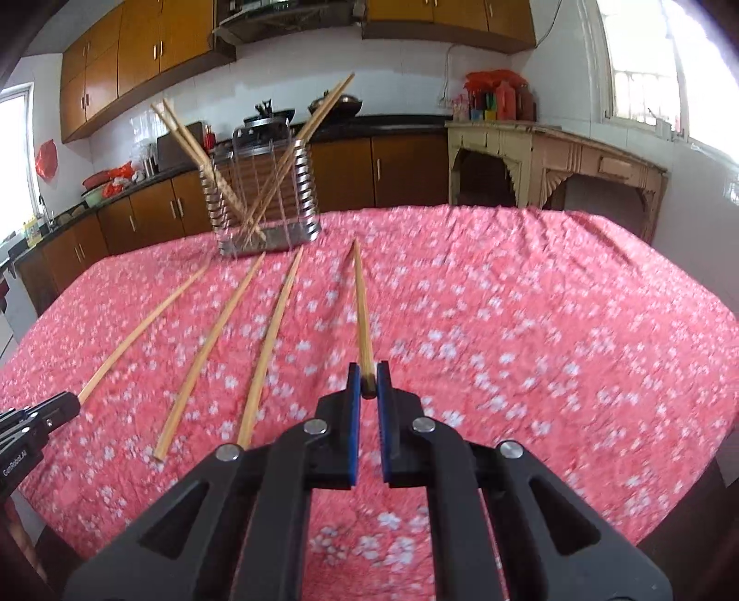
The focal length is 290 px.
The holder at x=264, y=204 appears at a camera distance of 32.1 cm.
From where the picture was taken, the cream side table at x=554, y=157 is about 59.6 cm away.
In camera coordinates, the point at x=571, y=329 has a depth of 19.0 cm.
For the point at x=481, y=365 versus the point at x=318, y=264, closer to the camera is the point at x=481, y=365.
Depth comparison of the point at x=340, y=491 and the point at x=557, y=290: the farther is the point at x=557, y=290.
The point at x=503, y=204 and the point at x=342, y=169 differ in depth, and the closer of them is the point at x=503, y=204.
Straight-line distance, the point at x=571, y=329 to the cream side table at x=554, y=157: 68.8 cm.
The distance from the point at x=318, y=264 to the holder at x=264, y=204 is 11.1 cm.
